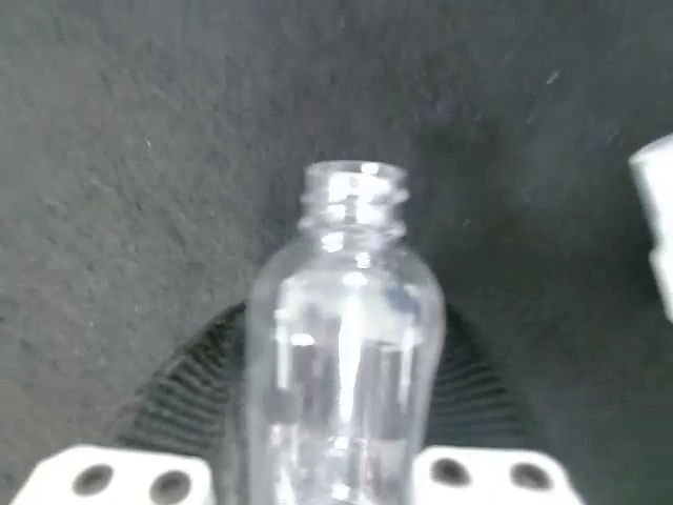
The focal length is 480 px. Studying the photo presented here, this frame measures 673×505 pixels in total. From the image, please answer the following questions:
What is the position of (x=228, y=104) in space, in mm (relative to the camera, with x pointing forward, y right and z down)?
(127, -27, -38)

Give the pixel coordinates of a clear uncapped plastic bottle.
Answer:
[351, 263]

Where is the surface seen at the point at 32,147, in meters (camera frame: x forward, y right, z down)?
(0.138, -0.086, -0.029)

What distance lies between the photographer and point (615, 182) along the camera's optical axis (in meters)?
0.117

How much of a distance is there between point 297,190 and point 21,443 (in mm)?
134

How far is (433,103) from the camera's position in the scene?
0.395 ft

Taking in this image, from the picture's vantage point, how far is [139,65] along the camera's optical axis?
5.06 inches

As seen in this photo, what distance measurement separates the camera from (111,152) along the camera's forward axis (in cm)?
13.5

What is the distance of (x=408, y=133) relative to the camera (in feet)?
0.402

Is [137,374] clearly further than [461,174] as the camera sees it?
Yes

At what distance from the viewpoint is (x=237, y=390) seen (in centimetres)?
10.0

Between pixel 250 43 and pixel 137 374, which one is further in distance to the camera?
pixel 137 374

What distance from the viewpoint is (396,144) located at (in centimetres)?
12.3

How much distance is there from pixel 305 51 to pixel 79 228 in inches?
3.29

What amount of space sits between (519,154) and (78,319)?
13.7cm

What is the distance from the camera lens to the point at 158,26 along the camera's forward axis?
0.412ft

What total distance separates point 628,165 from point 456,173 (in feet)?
0.132

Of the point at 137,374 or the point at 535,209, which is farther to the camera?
the point at 137,374
